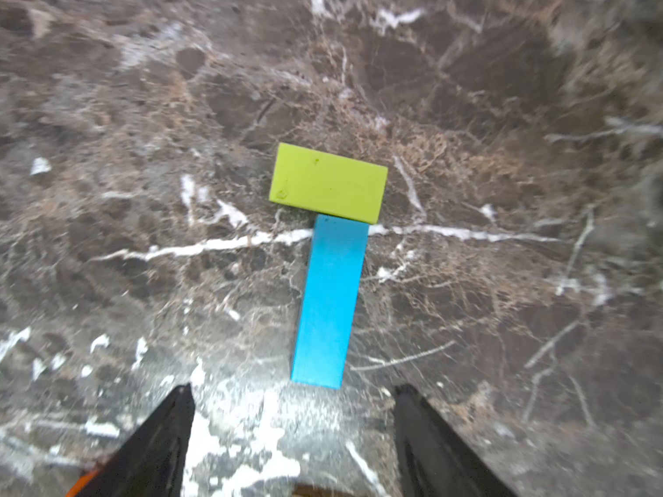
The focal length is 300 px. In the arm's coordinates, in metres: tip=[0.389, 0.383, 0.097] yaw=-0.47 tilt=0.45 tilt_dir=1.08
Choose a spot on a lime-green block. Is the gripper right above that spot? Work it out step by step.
Lime-green block: at (319, 181)
Spot straight below the gripper: (291, 321)
Error right in the picture ≈ 0.014 m
Error up in the picture ≈ 0.076 m
Picture right, in the arm's axes = (cos(yaw), sin(yaw)) = (cos(-0.47), sin(-0.47)) = (0.892, -0.453)
Picture up, in the arm's axes = (-sin(yaw), cos(yaw)) = (0.453, 0.892)
Move = error right · picture right + error up · picture up = 0.014 · (0.892, -0.453) + 0.076 · (0.453, 0.892) = (0.047, 0.061) m
Goal = tip + move = (0.389, 0.383) + (0.047, 0.061) = (0.436, 0.444) m
Length of the move = √(0.047² + 0.061²) = 0.077 m
Lined up (within 0.02 m)? 0.077 ≥ 0.02, so no
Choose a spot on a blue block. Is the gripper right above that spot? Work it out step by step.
Blue block: at (339, 241)
Spot straight below the gripper: (291, 321)
Error right in the picture ≈ 0.026 m
Error up in the picture ≈ 0.047 m
Picture right, in the arm's axes = (cos(yaw), sin(yaw)) = (cos(-0.47), sin(-0.47)) = (0.892, -0.453)
Picture up, in the arm's axes = (-sin(yaw), cos(yaw)) = (0.453, 0.892)
Move = error right · picture right + error up · picture up = 0.026 · (0.892, -0.453) + 0.047 · (0.453, 0.892) = (0.044, 0.030) m
Goal = tip + move = (0.389, 0.383) + (0.044, 0.030) = (0.433, 0.413) m
Length of the move = √(0.044² + 0.030²) = 0.053 m
Lined up (within 0.02 m)? 0.053 ≥ 0.02, so no
